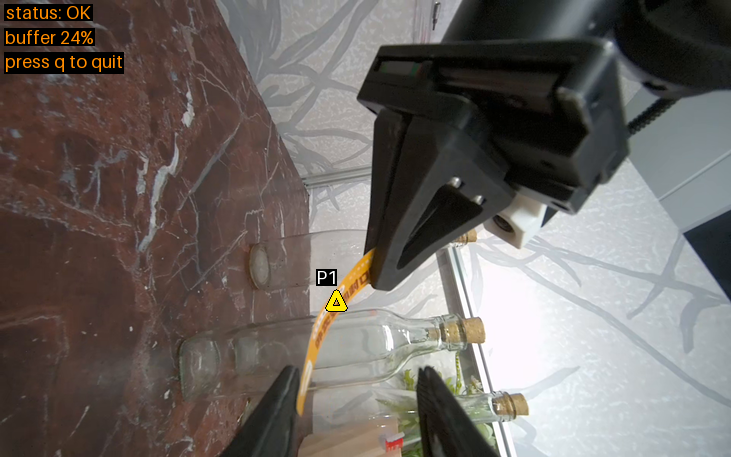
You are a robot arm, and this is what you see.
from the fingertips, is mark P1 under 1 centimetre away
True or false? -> False.
